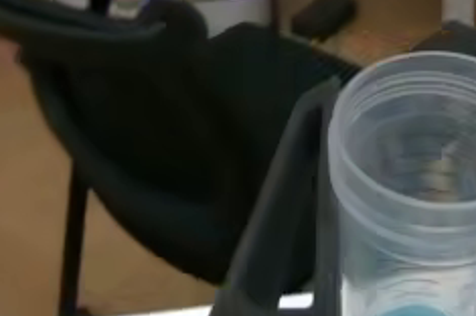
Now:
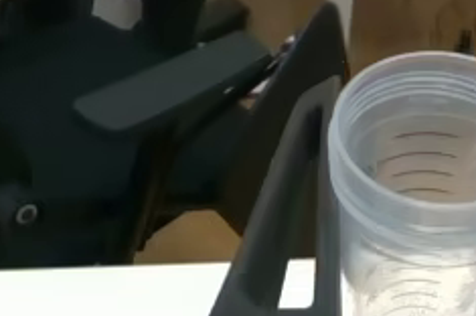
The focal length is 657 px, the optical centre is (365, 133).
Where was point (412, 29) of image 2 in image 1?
out of view
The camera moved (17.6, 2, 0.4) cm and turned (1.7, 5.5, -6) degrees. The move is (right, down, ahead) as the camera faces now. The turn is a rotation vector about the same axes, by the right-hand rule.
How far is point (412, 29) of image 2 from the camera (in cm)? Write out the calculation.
In image 1: out of view, so can't triangulate
Depth by eye ≈ 208.7 cm
